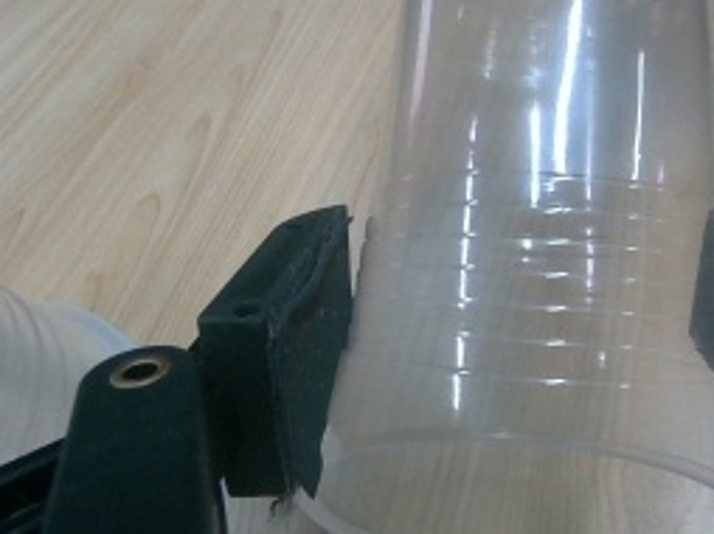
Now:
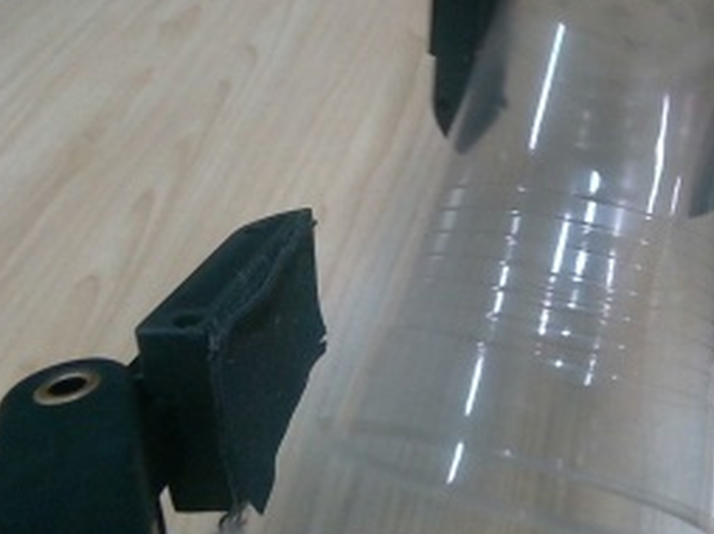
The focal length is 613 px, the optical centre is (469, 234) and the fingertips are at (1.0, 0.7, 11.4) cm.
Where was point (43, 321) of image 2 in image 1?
[108, 236]
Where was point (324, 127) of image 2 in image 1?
[379, 56]
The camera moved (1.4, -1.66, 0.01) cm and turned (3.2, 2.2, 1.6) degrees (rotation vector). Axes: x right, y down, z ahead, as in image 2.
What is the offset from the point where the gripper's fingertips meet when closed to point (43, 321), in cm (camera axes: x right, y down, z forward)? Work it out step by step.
Same point in image 1: (108, 236)
Lens distortion: small
Corrected for the turn = (108, 236) rotated by (-3.2, -2.2, -1.6) degrees = (75, 281)
Parallax in y = 281 − 321 = -40 px
Pixels from centre = 281 − 234 = 47 px
Depth = (focal length × move down − pixels from centre × move ahead) ÷ parallax = (613 × (-1.66) − 47 × 0.01) ÷ (-40) = (-1017.58 − 0.47) ÷ (-40) = -1018.05 ÷ (-40) = 25.5 cm
Right of the camera ≈ -17.9 cm
Down from the camera ≈ 3.7 cm
Offset = (right, down, depth) − fingertips = (-17.9, 3.7, 25.5) − (1.0, 0.7, 11.4) = (-18.9, 3.0, 14.1) cm
Would the fingertips close on that exact spot? no
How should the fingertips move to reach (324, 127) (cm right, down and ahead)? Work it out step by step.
Same point in image 1: (379, 56)
Lens distortion: small
Corrected for the turn = (379, 56) rotated by (-3.2, -2.2, -1.6) degrees = (352, 94)
Parallax in y = 94 − 127 = -33 px
Pixels from centre = 94 − 234 = -140 px
Depth = (focal length × move down − pixels from centre × move ahead) ÷ parallax = (613 × (-1.66) − (-140) × 0.01) ÷ (-33) = (-1017.58 − (-1.4)) ÷ (-33) = -1016.18 ÷ (-33) = 30.8 cm
Right of the camera = (x − centre x) × depth ÷ focal length = (324 − 469) × 30.8 ÷ 613 = -7.3 cm
Down from the camera = (y − centre y) × depth ÷ focal length = (127 − 234) × 30.8 ÷ 613 = -5.4 cm
Offset = (right, down, depth) − fingertips = (-7.3, -5.4, 30.8) − (1.0, 0.7, 11.4) = (-8.3, -6.1, 19.4) cm
Would the fingertips close on that exact spot? no
